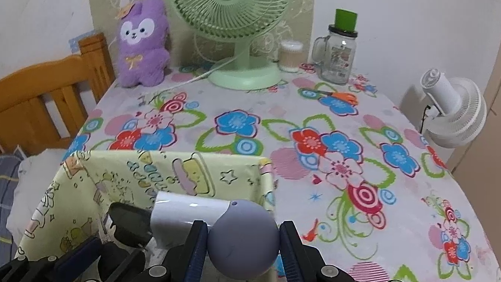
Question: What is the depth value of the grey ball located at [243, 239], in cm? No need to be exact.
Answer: about 11 centimeters

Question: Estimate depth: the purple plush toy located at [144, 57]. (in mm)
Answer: about 438 millimeters

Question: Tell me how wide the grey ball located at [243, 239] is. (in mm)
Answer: about 37 millimeters

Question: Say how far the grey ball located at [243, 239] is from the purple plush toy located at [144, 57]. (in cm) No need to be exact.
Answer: about 49 centimeters

